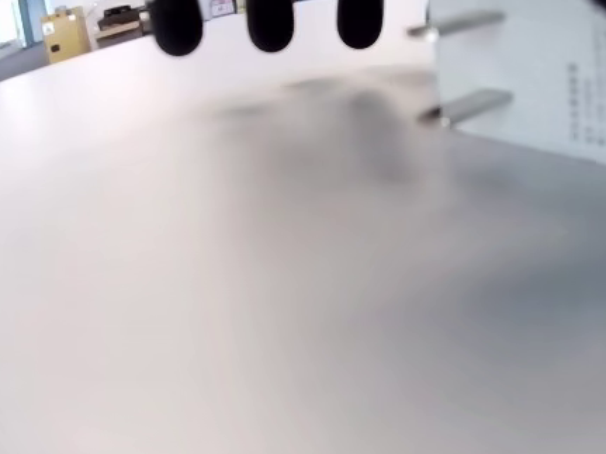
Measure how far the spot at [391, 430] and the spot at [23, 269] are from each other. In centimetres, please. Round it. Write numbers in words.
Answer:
Six centimetres.
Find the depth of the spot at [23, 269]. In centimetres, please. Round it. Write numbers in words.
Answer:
Eight centimetres.
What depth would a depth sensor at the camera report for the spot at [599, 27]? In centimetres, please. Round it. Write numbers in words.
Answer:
Seven centimetres.
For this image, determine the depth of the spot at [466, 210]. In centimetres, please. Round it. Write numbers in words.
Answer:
Seven centimetres.
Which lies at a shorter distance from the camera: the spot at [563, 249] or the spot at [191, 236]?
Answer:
The spot at [563, 249].
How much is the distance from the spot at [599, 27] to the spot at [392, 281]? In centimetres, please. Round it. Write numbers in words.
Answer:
Five centimetres.
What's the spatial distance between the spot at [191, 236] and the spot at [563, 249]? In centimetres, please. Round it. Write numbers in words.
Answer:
Five centimetres.
